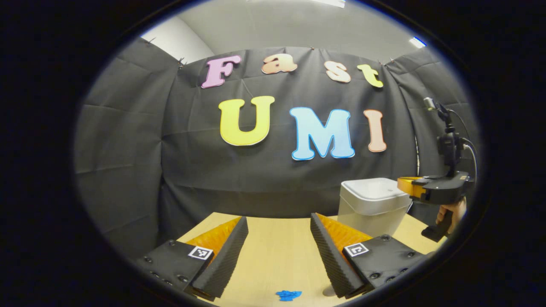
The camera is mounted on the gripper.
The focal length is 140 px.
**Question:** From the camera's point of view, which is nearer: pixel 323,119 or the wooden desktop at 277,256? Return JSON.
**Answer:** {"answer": "wooden desktop at 277,256"}

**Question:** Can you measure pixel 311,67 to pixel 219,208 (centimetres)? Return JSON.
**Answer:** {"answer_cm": 122.4}

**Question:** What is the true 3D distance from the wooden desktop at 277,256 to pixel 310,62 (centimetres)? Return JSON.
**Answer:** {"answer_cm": 127.1}

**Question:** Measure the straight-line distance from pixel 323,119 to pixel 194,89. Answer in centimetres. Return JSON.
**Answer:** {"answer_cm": 93.9}

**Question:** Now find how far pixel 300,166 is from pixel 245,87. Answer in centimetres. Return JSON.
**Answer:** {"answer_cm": 65.1}

